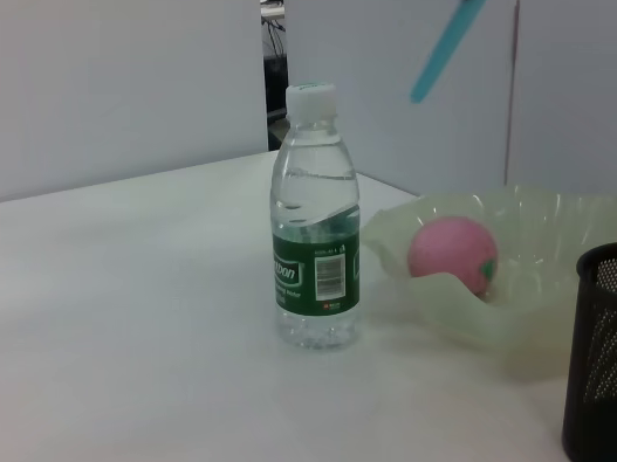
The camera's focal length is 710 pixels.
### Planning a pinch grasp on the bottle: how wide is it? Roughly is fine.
0.06 m

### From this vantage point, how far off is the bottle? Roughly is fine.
0.44 m

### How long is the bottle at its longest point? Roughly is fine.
0.18 m

